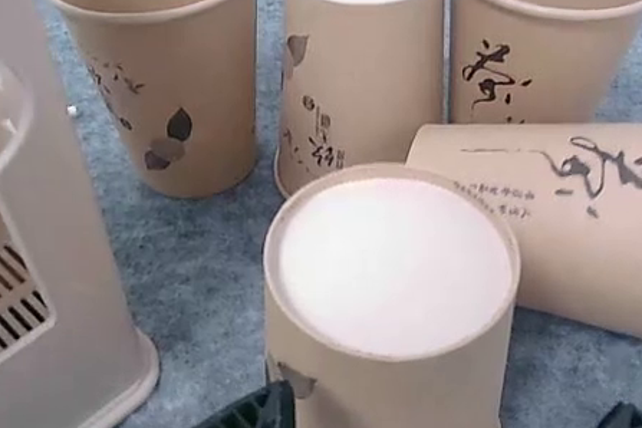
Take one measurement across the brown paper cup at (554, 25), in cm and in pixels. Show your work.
Real size ≈ 5.9 cm
Endpoints: (451, 25), (639, 25)
Size in pixels = 639 - 451 = 188 px
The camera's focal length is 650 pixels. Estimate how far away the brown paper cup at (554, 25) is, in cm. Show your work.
Distance from the camera = focal length · real size / size in pixels = 650 · 5.9 / 188 = 20.4 cm
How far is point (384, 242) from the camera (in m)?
0.14
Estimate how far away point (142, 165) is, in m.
0.25
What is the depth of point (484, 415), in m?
0.16
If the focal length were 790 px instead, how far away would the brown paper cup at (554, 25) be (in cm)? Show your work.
Distance from the camera = focal length · real size / size in pixels = 790 · 5.9 / 188 = 24.8 cm
